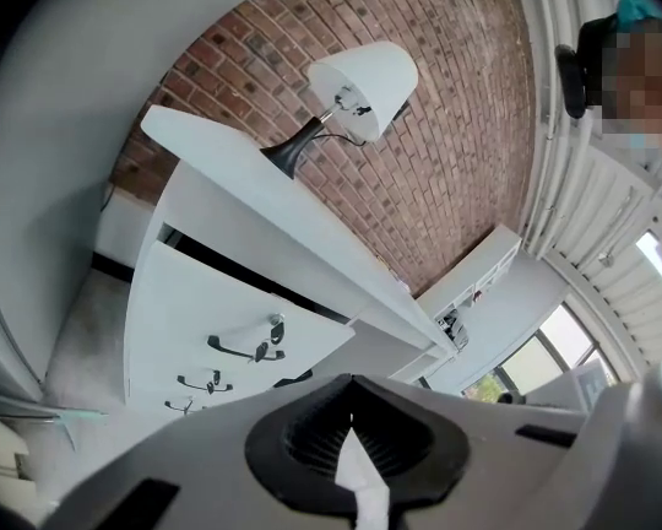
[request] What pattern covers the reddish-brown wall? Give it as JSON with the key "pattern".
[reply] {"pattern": "rows of bricks with pale mortar lines"}
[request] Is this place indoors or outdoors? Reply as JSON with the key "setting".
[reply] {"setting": "indoors"}
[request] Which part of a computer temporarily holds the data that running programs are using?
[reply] RAM (main memory)
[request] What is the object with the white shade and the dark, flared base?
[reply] A table lamp
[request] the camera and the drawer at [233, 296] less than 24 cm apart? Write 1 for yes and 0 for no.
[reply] 1
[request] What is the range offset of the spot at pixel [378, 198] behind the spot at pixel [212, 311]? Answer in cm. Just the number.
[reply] 70.4
